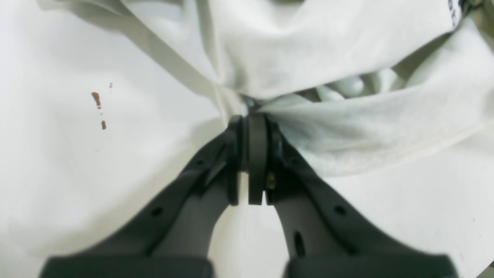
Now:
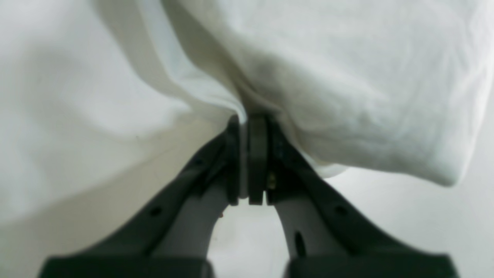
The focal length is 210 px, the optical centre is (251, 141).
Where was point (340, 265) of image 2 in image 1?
on the gripper
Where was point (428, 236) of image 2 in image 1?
[358, 163]
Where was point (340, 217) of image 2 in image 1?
on the gripper
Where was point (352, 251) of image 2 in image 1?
on the gripper
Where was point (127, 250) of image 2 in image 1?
on the gripper
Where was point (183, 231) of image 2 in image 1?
on the gripper
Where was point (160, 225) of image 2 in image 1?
on the gripper
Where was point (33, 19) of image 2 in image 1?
out of view
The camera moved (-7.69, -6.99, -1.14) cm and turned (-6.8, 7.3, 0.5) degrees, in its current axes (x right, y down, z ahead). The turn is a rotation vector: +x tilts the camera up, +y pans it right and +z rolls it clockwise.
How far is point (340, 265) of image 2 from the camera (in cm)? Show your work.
Match in image 1: it moves with the camera, so can't triangulate
Depth ≈ 4.0 cm
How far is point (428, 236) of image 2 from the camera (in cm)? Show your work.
Match in image 1: (358, 163)
Lens distortion: small
Corrected for the turn = (358, 163) rotated by (6.8, -7.3, -0.5) degrees = (326, 137)
Shift in x = 326 - 428 = -102 px
Pixels from centre = 326 - 251 = 75 px
Depth = (focal length · move right - pixels from centre · move ahead) / shift = (210 · (-7.69) - 75 · (-1.14)) / (-102) = (-1614.9 - (-85.5)) / (-102) = -1529.4 / (-102) = 15.0 cm
